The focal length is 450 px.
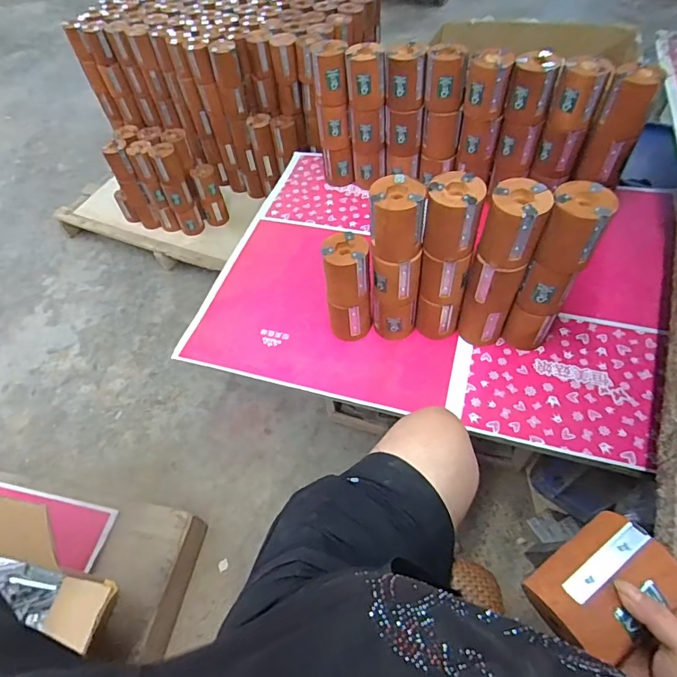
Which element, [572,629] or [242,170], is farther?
[242,170]

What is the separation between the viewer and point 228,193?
5.538ft

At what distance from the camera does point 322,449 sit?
3.856 feet

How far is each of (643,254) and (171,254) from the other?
4.373 ft

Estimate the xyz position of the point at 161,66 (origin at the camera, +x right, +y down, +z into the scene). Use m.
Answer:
(-0.560, -0.859, 1.410)

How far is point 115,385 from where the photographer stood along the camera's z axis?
1332 millimetres

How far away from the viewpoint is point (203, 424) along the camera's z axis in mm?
1264

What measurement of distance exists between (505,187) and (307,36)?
955 millimetres

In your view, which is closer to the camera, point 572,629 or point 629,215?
point 572,629

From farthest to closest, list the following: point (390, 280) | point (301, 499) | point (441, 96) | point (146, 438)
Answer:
1. point (146, 438)
2. point (441, 96)
3. point (390, 280)
4. point (301, 499)

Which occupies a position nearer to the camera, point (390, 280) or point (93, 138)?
point (390, 280)

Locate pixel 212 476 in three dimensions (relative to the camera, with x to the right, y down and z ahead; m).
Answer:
(-0.330, 0.361, 1.171)

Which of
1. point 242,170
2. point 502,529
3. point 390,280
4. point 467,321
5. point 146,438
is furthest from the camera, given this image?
point 242,170

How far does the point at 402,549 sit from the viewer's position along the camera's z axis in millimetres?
473

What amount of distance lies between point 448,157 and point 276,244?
16.72 inches

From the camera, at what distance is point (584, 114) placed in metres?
0.810

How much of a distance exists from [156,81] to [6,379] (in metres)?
1.067

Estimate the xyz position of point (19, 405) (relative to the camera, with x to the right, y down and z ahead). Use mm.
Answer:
(-945, 199, 1323)

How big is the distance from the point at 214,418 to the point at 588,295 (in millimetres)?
985

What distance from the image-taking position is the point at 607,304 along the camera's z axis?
885 mm

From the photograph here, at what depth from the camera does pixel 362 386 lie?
2.605 ft

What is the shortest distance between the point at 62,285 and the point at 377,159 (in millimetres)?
1223

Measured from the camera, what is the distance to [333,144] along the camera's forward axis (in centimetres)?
103.0
